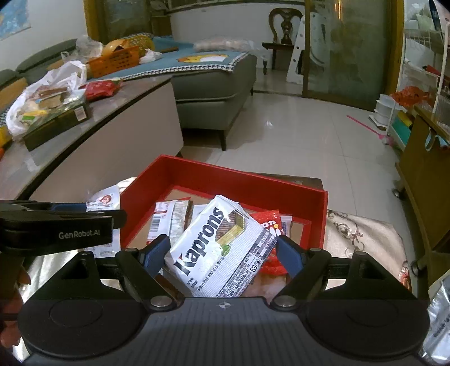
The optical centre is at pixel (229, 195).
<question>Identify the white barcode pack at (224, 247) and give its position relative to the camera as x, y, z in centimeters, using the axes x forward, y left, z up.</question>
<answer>(12.9, 0.0, -3.5)</answer>
